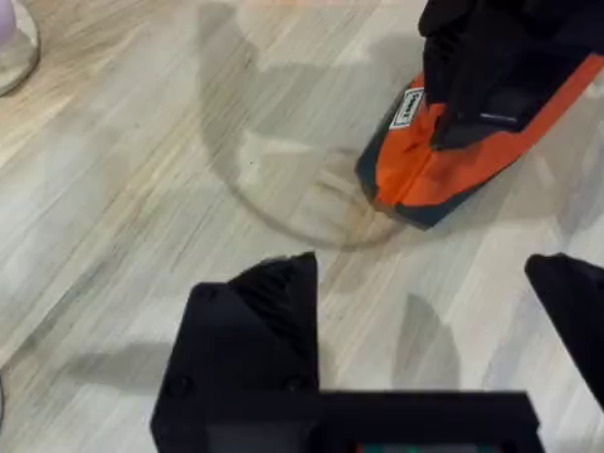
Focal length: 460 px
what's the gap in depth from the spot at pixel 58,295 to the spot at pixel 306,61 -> Approx. 8 cm
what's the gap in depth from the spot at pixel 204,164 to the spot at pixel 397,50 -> Approx. 6 cm
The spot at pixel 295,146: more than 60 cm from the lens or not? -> No
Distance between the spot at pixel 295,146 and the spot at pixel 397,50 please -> Approx. 13 cm
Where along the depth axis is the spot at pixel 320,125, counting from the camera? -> Approx. 37 cm
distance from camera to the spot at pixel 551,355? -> Approx. 34 cm
